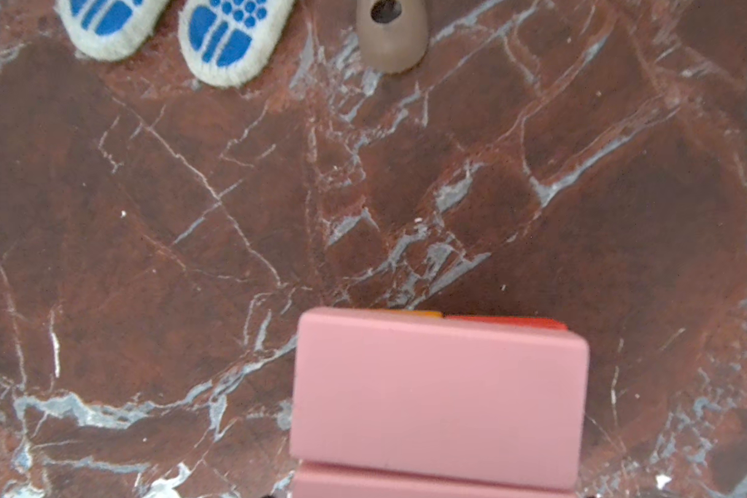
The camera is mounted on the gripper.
true length of the pink wood block @ x=417, y=395	0.059 m
depth at the pink wood block @ x=417, y=395	0.086 m
